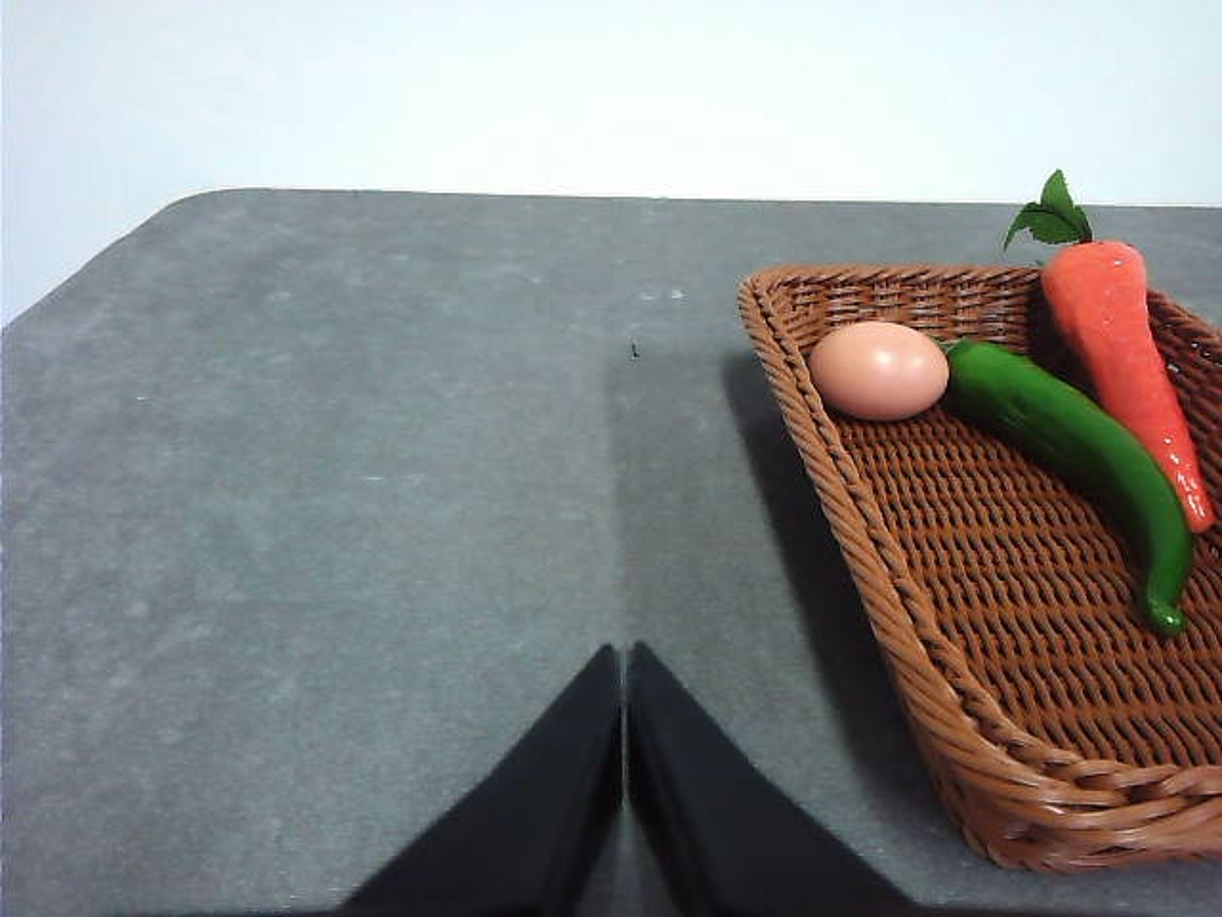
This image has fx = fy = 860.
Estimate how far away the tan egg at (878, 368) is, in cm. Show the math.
Physical size ~ 4.4 cm
Opposite edges: (878, 321), (878, 419)
Size in pixels = 419 - 321 = 98 px
Depth = focal length * physical size / size in pixels = 860 * 4.4 / 98 = 38.6 cm
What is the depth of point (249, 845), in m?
0.229
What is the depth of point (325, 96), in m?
0.676
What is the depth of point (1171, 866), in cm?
22.9
